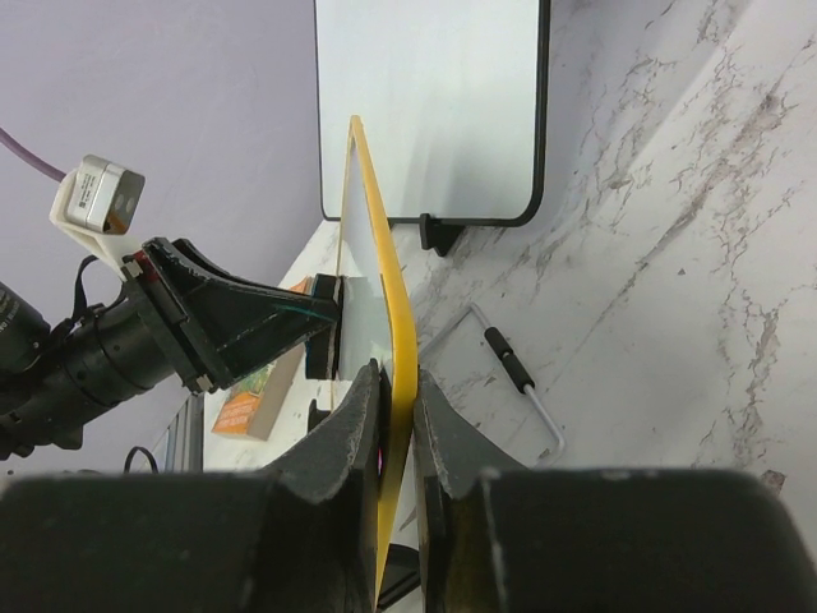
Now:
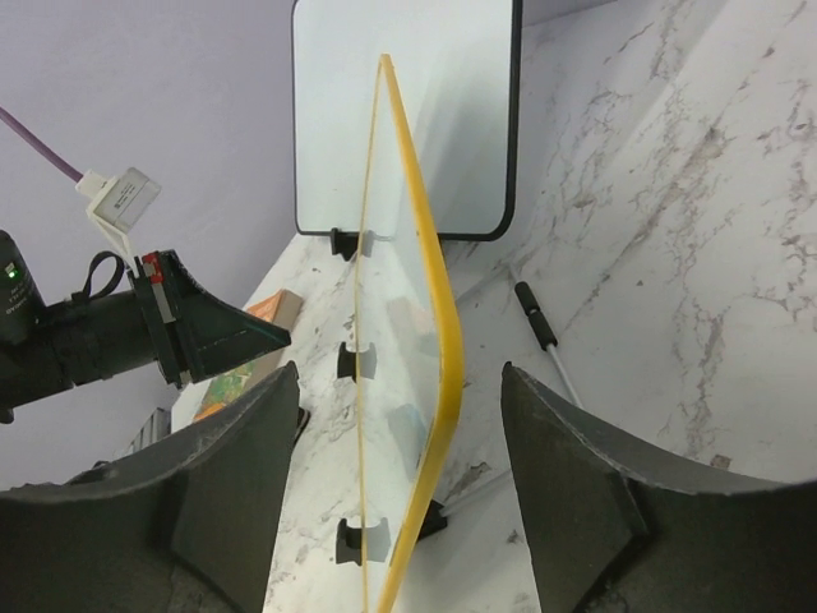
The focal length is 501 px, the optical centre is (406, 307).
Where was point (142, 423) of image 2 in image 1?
[177, 408]
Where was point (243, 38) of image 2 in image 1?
[267, 20]
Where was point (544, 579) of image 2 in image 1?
on the gripper
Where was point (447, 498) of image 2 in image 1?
hidden
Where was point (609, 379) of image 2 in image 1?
[645, 379]
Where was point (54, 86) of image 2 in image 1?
[83, 76]
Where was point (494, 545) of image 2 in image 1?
hidden
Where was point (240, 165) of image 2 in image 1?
[267, 150]
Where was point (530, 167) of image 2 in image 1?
[562, 146]
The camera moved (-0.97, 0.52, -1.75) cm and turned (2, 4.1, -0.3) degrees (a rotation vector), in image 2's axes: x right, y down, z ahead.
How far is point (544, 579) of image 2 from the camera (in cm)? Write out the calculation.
In image 1: it moves with the camera, so can't triangulate
Estimated depth ≈ 10.5 cm
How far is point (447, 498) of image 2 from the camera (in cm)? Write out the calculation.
In image 1: hidden, so can't triangulate
Estimated depth ≈ 29.6 cm
